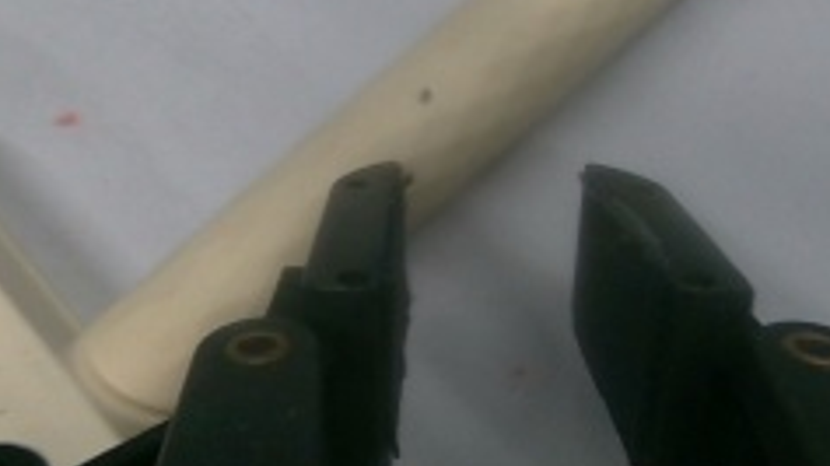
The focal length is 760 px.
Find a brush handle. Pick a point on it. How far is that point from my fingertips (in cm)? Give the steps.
Where the fingertips would meet: at (489, 250), depth ~ 11.2 cm
Brush handle: at (537, 29), depth ~ 12.2 cm
Ahead = object depth - fingertip depth = 12.2 - 11.2 = 1.0 cm
Right of the fingertips ~ 0.8 cm
Down from the fingertips ~ -3.5 cm
Straight-line distance = sqrt(ahead**2 + right**2 + down**2) = sqrt(1.0**2 + 0.8**2 + (-3.5)**2) = 3.7 cm
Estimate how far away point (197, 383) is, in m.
0.07
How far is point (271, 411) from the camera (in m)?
0.06
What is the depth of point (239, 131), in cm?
13.2
